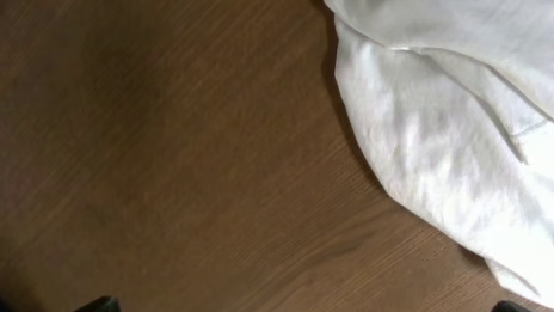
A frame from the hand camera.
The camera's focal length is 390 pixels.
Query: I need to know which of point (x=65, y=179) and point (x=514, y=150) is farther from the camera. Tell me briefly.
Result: I think point (x=65, y=179).
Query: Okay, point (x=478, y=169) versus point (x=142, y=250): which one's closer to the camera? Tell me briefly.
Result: Going with point (x=478, y=169).
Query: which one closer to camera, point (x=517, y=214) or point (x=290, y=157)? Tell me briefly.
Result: I'd say point (x=517, y=214).
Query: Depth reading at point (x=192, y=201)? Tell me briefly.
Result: Point (x=192, y=201) sits about 0.307m away.
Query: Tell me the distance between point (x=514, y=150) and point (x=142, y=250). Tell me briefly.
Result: Around 0.281m.
